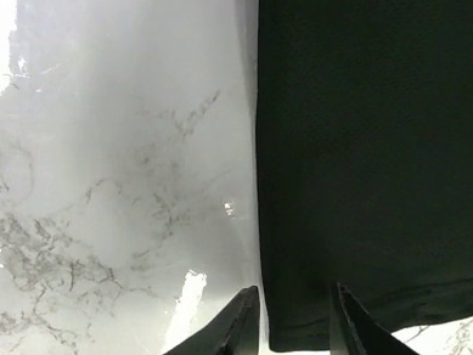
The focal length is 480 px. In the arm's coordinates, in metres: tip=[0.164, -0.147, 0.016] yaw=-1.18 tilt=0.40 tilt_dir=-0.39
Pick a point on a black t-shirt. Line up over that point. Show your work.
Black t-shirt: at (468, 103)
Where the gripper would land: (283, 283)
Offset right in the picture ≈ 0.054 m
Offset up in the picture ≈ 0.055 m
Picture right, in the arm's axes = (cos(yaw), sin(yaw)) = (cos(-1.18), sin(-1.18)) = (0.381, -0.925)
Picture up, in the arm's axes = (-sin(yaw), cos(yaw)) = (0.925, 0.381)
Move = offset right · picture right + offset up · picture up = 0.054 · (0.381, -0.925) + 0.055 · (0.925, 0.381) = (0.071, -0.029) m
New position = tip + move = (0.164, -0.147) + (0.071, -0.029) = (0.235, -0.176) m
Distance to move = √(0.071² + (-0.029)²) = 0.077 m
Lined up before moving (within 0.02 m)? 0.077 ≥ 0.02, so no
